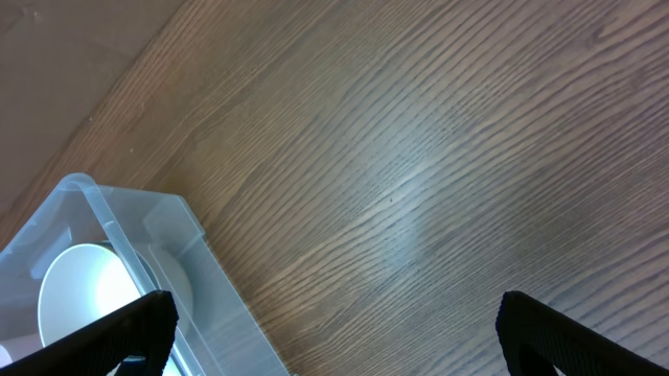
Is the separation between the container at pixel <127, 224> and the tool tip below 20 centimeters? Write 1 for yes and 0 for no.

0

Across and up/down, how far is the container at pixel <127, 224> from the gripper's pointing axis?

left: 20.4 centimeters, down: 10.1 centimeters

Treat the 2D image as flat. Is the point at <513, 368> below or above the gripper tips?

below

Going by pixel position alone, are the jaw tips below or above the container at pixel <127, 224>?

below

